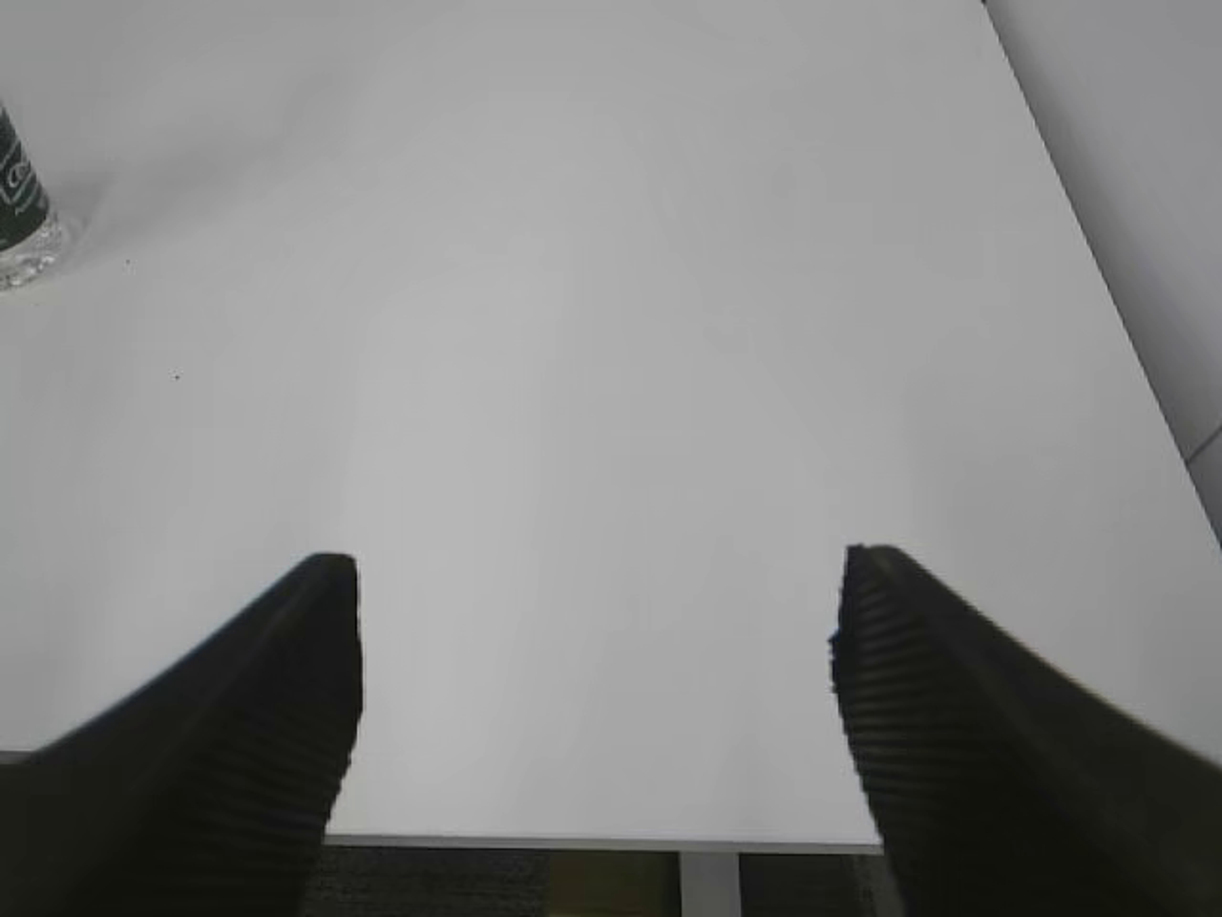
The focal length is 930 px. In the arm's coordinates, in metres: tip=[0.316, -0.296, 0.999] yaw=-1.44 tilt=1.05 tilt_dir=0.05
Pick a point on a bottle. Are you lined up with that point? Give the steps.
Bottle: at (35, 239)
Going straight down, the gripper lands at: (501, 911)
Offset right in the picture: about -0.229 m
Offset up in the picture: about 0.280 m
Picture right, in the arm's axes = (cos(yaw), sin(yaw)) = (cos(-1.44), sin(-1.44)) = (0.130, -0.991)
Picture up, in the arm's axes = (-sin(yaw), cos(yaw)) = (0.991, 0.130)
Move = offset right * picture right + offset up * picture up = -0.229 * (0.130, -0.991) + 0.280 * (0.991, 0.130) = (0.248, 0.263) m
Target = tip + move = (0.316, -0.296) + (0.248, 0.263) = (0.564, -0.033) m
Distance to move = sqrt(0.248^2 + 0.263^2) = 0.361 m
Lined up (within 0.02 m)? 0.361 >= 0.02, so no
